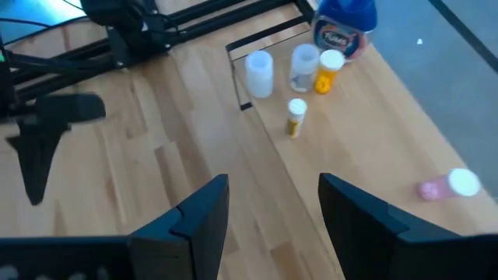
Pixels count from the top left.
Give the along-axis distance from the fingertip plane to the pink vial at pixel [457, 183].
10.7 centimetres
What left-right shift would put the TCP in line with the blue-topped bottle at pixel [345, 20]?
9.4 centimetres right
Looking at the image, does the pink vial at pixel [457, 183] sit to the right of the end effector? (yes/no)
yes
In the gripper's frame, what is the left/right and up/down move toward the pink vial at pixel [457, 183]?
17.7 centimetres right, 6.3 centimetres down
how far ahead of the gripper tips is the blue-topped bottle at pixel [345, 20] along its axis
22.4 centimetres
